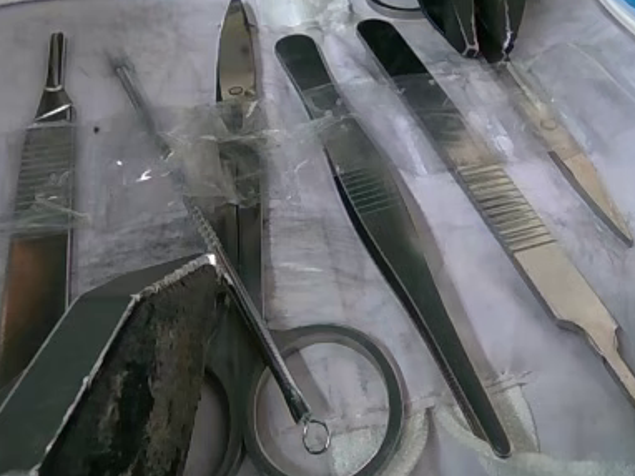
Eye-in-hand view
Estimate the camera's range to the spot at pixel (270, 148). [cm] 13
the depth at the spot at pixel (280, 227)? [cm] 12
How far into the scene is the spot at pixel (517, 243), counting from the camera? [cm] 11
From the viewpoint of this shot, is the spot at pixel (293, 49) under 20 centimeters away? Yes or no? Yes
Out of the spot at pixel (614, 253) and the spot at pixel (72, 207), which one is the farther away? spot at pixel (72, 207)
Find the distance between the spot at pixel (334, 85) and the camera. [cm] 15
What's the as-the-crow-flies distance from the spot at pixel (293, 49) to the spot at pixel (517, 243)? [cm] 8
